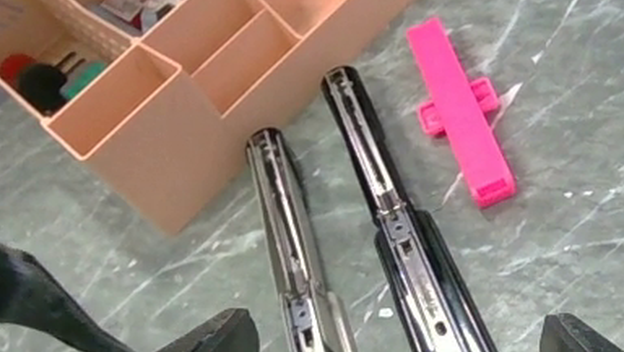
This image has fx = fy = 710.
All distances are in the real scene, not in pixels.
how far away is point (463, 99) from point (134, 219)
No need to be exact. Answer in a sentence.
Point (134, 219) and point (463, 99) sit about 26 cm from each other.
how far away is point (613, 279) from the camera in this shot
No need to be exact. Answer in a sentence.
Measured from the camera, point (613, 279) is 33 cm away.
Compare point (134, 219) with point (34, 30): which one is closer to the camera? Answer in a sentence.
Of the two, point (134, 219) and point (34, 30), the one nearest the camera is point (134, 219).
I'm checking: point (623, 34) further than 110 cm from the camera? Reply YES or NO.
NO.
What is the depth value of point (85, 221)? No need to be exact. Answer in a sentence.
Measured from the camera, point (85, 221) is 57 cm away.
